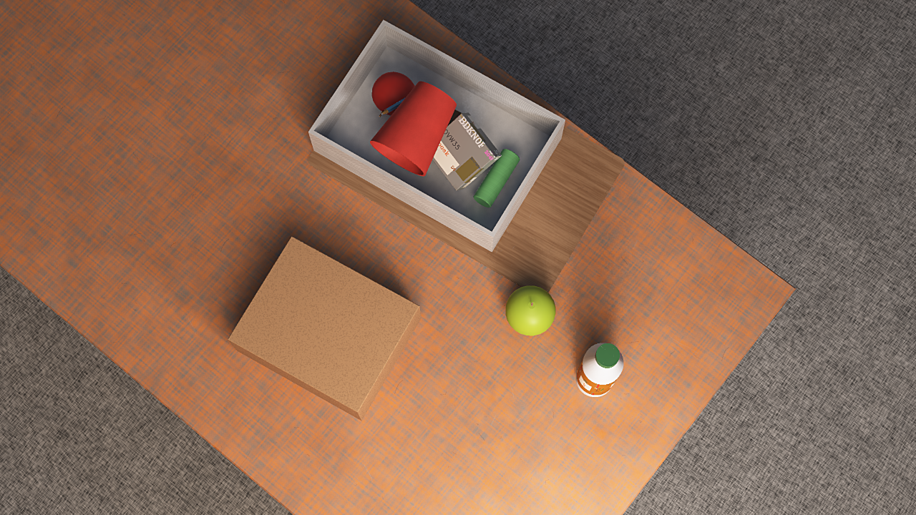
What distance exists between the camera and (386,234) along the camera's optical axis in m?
1.860

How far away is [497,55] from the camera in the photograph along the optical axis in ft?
8.500

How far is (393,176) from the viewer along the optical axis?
180.3cm

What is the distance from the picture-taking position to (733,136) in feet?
8.349

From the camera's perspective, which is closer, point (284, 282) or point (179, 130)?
point (284, 282)

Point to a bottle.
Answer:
(599, 369)

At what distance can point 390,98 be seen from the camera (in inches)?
72.73

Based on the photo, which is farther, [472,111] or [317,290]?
[472,111]

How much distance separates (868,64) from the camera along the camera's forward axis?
101.82 inches

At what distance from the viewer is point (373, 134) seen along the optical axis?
1896 millimetres

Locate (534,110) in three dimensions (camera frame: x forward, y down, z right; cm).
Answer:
(184.1, -20.8, 10.9)

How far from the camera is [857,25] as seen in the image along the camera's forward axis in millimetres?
2609

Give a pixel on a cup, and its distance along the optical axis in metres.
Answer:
(416, 128), 1.758 metres

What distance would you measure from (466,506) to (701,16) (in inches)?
50.42

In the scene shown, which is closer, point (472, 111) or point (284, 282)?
point (284, 282)

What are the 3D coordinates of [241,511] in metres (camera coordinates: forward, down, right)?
(2.350, 0.459, -0.391)

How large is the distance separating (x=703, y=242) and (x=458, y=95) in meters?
0.416

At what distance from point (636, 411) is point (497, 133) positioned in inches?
17.67

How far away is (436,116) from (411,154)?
66 millimetres
